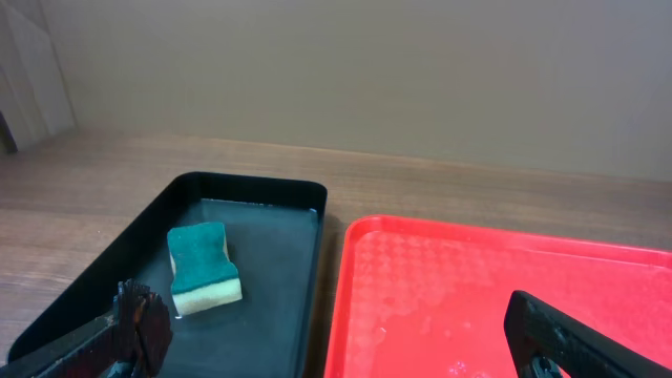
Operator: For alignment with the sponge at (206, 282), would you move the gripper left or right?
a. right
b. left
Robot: b
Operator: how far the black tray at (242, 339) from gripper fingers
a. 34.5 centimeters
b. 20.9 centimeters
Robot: b
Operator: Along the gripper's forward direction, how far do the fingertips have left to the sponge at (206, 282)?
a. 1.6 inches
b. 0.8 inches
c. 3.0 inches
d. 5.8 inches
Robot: d
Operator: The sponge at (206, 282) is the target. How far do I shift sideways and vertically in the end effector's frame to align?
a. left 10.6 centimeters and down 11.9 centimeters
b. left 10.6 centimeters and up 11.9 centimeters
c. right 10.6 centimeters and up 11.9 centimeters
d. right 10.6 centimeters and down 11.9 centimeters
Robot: a
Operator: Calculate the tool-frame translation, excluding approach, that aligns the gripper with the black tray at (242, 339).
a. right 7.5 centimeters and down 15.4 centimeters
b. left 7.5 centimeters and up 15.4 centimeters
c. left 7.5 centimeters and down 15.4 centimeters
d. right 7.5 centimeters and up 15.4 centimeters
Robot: c
